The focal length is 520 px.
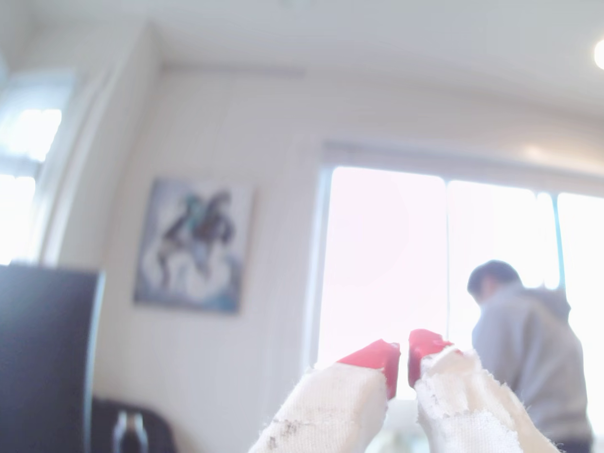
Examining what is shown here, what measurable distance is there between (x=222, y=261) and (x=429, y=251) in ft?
2.26

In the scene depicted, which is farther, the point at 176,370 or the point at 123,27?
the point at 123,27

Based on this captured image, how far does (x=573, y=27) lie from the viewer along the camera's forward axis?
1.49 metres

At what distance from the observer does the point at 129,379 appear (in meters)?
1.49

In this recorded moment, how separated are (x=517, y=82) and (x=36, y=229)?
1.80m

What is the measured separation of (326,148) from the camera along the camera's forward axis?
1.82 metres

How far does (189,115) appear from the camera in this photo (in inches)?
74.70

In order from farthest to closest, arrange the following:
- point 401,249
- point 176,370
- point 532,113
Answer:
point 532,113 → point 401,249 → point 176,370

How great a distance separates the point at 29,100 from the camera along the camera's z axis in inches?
64.87

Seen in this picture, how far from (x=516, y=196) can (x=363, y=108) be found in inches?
26.01

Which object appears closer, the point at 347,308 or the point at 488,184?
the point at 347,308

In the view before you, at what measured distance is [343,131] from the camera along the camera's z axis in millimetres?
1854

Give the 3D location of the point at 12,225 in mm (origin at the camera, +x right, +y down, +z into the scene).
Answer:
(-1009, -10, 1482)

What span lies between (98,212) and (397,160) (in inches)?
41.90

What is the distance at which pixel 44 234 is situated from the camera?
1.39 meters

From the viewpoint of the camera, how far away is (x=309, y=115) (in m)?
1.89

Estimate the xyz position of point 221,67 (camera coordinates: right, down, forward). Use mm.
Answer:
(-338, -642, 1982)

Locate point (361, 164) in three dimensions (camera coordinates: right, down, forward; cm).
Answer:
(20.7, -21.9, 181.2)

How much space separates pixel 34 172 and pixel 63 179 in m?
0.21

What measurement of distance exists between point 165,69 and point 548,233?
1.66m

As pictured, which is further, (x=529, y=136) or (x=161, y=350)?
(x=529, y=136)

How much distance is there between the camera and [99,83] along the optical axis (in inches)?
63.61

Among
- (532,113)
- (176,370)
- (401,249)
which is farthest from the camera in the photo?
(532,113)
